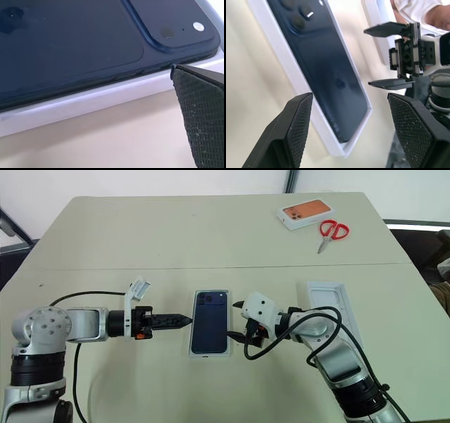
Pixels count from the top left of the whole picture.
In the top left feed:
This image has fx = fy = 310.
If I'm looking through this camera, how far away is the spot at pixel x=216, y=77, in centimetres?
9
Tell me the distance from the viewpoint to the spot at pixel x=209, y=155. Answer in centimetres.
9
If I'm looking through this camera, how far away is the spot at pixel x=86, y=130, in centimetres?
14
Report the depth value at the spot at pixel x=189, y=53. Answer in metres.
0.16
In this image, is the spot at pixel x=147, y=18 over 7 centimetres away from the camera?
yes
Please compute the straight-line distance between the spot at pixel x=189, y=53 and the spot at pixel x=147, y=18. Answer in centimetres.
3
